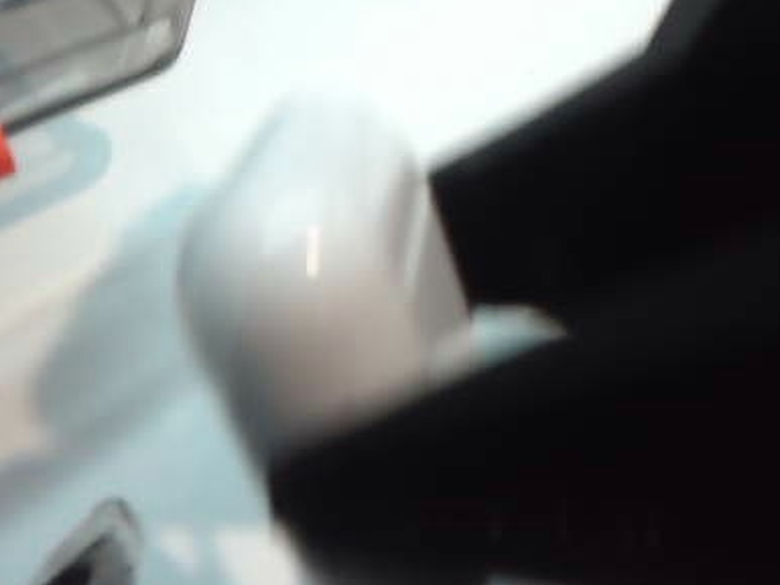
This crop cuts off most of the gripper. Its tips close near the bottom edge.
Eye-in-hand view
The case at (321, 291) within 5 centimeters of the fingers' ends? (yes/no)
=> Yes.
